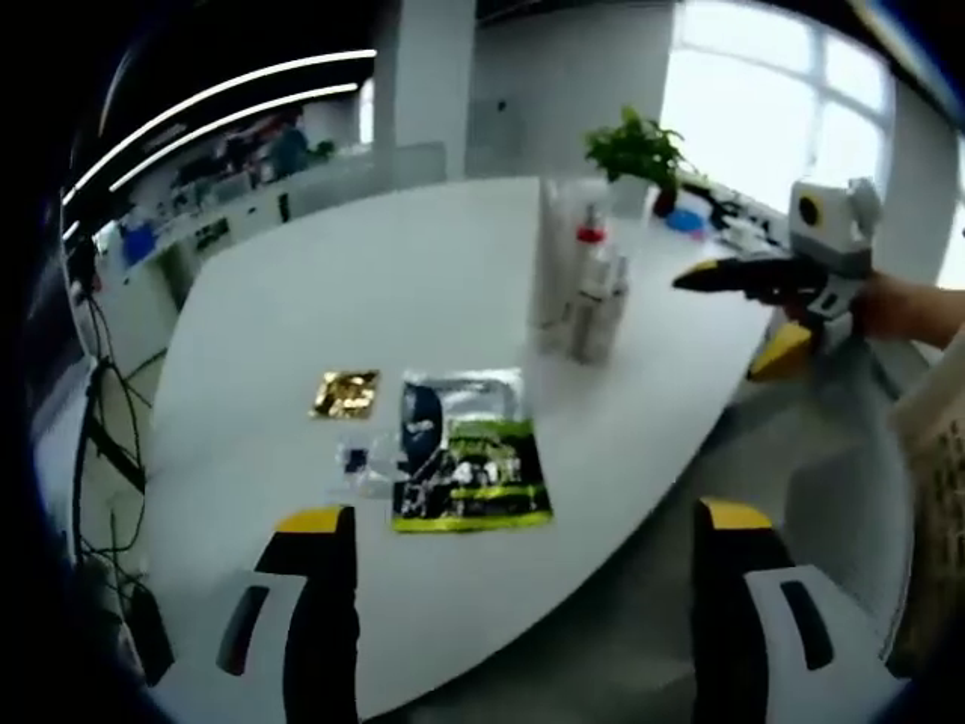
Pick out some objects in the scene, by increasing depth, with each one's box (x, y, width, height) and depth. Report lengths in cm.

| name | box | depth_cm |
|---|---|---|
| clear plastic bag | [338, 431, 62, 68] | 23.4 |
| green black packet | [392, 370, 160, 162] | 25.4 |
| gold foil packet | [309, 371, 71, 48] | 28.6 |
| green potted plant | [585, 106, 101, 114] | 77.9 |
| blue object | [665, 210, 39, 24] | 79.8 |
| blue object | [270, 127, 39, 51] | 225.0 |

